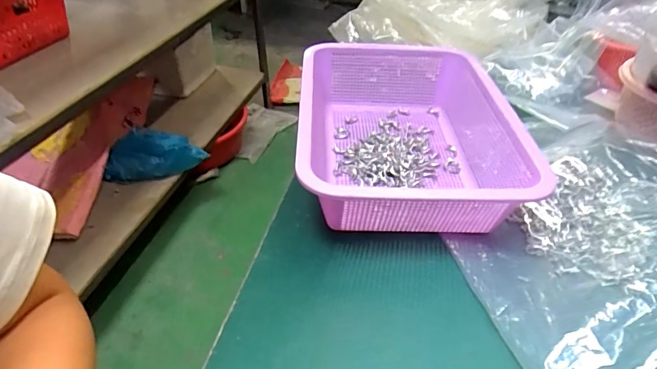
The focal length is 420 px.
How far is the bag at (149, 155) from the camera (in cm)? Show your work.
Opposite edges: (106, 162), (209, 156)
True span ≈ 30.3 cm
Span in pixels = √((209 - 106)² + (162 - 156)²) = 103 px
Distance = focal length × true span / span in pixels = 420 × 30.3 / 103 = 123.6 cm
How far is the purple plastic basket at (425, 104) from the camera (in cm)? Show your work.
Opposite edges: (295, 175), (555, 175)
True span ≈ 28.6 cm
Span in pixels = 555 - 295 = 260 px
Distance = focal length × true span / span in pixels = 420 × 28.6 / 260 = 46.2 cm
